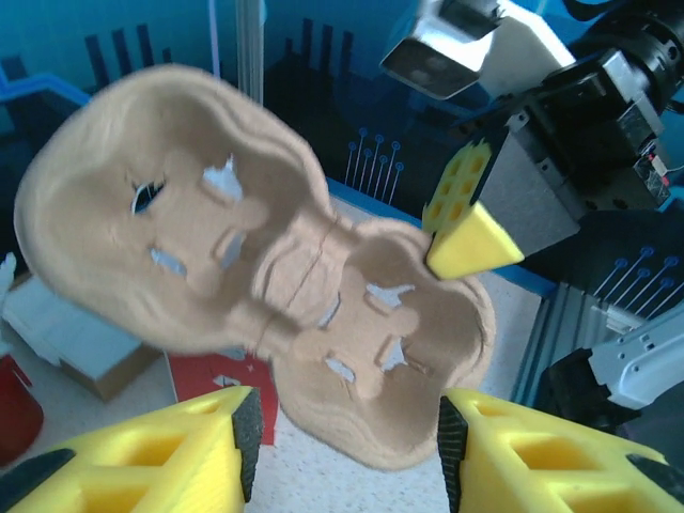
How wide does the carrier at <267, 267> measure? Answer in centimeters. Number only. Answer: 9.1
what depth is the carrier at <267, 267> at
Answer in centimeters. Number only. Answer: 17.4
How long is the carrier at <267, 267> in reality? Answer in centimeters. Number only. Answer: 21.6
